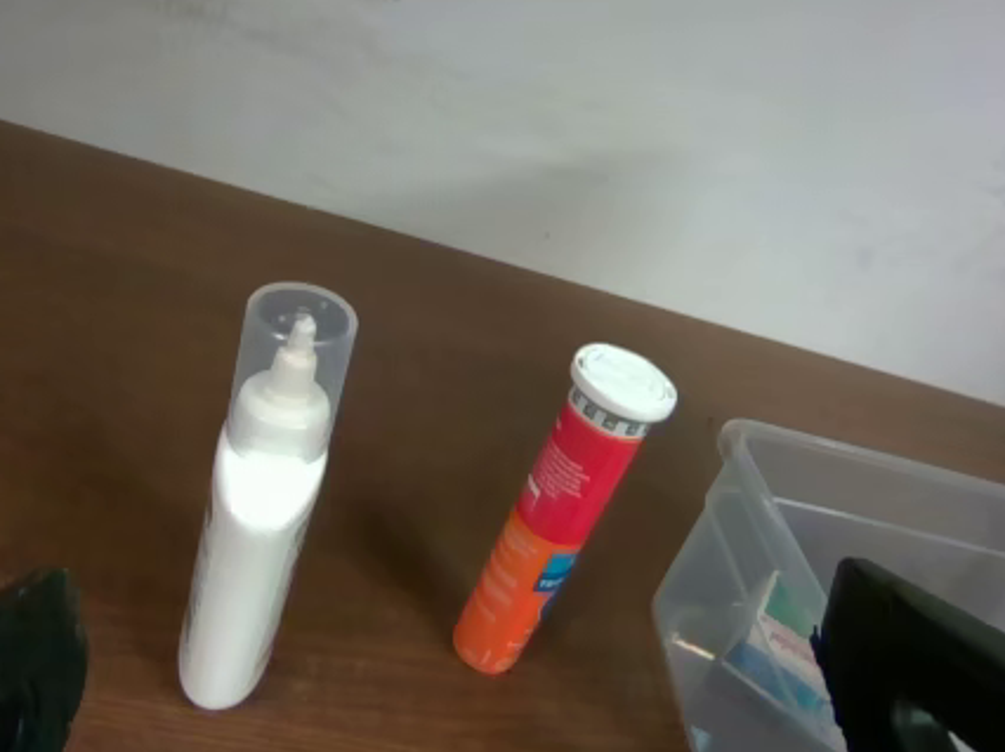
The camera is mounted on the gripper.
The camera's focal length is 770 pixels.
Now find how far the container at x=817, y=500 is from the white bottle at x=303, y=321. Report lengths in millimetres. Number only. 244
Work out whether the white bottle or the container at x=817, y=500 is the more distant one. container
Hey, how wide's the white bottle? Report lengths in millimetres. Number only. 26
